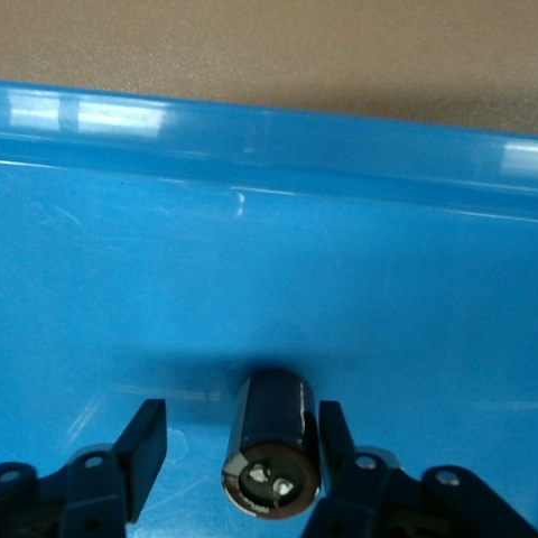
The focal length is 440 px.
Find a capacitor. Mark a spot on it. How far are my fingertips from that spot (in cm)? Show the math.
Where the fingertips would meet: pixel (240, 438), depth ≈ 16.4 cm
Capacitor: pixel (270, 470), depth ≈ 12.6 cm
Ahead = object depth - fingertip depth = 12.6 - 16.4 = -3.8 cm
Right of the fingertips ≈ 1.1 cm
Down from the fingertips ≈ -0.5 cm
Straight-line distance = √(ahead² + right² + down²) = √((-3.8)² + 1.1² + (-0.5)²) = 4.0 cm
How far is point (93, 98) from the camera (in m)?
0.112
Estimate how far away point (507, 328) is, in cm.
15.5
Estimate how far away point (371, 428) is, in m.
0.171
